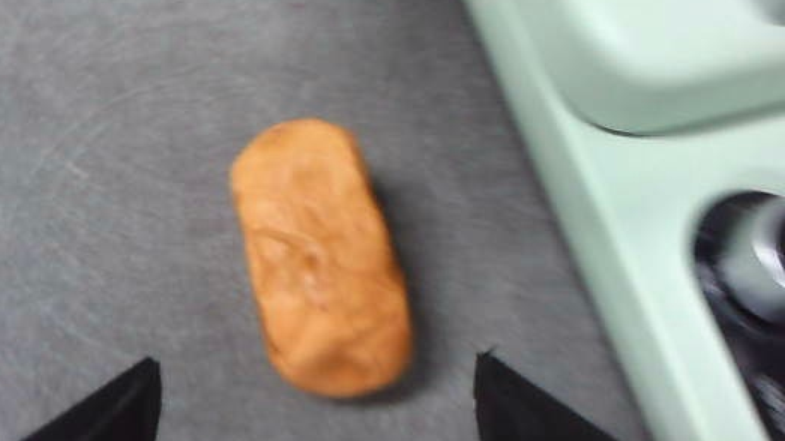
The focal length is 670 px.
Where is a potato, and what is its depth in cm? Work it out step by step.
Position in the image: (321, 258)
Edge pixels: (291, 120), (354, 396)
Span in the image = sqrt((354 - 291)^2 + (396 - 120)^2) = 283 px
True span ≈ 9.3 cm
Distance = focal length * true span / span in the image = 670 * 9.3 / 283 = 22.0 cm
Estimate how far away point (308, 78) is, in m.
0.286
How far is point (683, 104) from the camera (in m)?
0.205
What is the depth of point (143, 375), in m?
0.112
